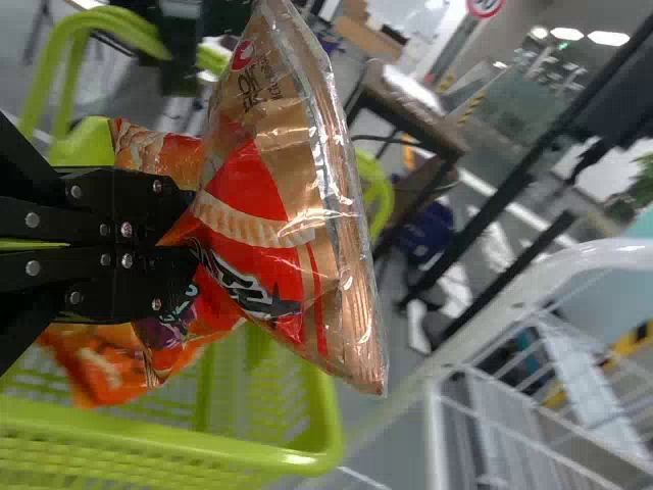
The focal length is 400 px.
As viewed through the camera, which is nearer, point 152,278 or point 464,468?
point 152,278

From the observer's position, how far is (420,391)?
31.9 cm

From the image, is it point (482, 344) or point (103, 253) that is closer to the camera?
point (103, 253)

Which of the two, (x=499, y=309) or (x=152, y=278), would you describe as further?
(x=499, y=309)

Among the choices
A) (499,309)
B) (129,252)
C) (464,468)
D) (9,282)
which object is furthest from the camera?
(464,468)

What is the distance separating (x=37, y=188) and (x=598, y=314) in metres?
2.212

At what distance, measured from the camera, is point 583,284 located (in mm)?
1991

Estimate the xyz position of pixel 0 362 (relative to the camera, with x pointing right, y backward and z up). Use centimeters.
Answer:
(-7.9, -9.5, -2.9)

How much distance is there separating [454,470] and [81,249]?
1.718 meters

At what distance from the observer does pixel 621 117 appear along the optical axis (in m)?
1.394

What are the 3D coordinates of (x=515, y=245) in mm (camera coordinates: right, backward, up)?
(1809, -3926, -28)

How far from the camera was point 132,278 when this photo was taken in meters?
0.130

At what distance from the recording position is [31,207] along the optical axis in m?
0.097

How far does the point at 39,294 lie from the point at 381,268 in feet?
7.370

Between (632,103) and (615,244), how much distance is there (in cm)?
147.3

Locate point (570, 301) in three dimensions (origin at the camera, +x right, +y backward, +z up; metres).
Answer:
(1.235, -2.055, -0.305)

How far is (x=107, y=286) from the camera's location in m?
0.122

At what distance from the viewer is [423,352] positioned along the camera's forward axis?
6.423ft

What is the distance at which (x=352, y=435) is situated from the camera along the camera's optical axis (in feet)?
1.217

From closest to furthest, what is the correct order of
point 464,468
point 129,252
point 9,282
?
point 9,282 → point 129,252 → point 464,468

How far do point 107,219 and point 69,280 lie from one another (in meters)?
0.022

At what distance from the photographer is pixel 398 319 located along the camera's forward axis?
6.766 ft

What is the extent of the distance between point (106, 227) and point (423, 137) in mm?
1061
